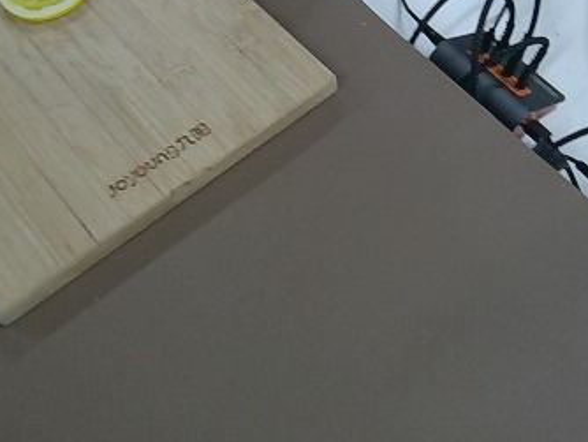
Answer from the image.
**Question:** Tell me which of the point at x=2, y=90 and the point at x=521, y=375 sits nearer to the lens.
A. the point at x=521, y=375 B. the point at x=2, y=90
**Answer:** A

**Question:** Tell me how far into the scene the point at x=132, y=395 sits, measured from the camera.
A. 17.3 inches B. 30.3 inches
**Answer:** A

**Question:** What's the range from the camera to the point at x=111, y=173?
A. 30.9 inches B. 11.7 inches C. 19.0 inches
**Answer:** C

**Question:** The point at x=277, y=402: more than 40 inches from the lens or not?
A. Yes B. No
**Answer:** B

**Question:** At what distance from the camera does the point at x=326, y=94 appear?
A. 10.3 inches B. 39.0 inches C. 20.0 inches
**Answer:** C

**Question:** distance from camera to the point at x=261, y=284?
A. 18.2 inches B. 11.9 inches
**Answer:** A

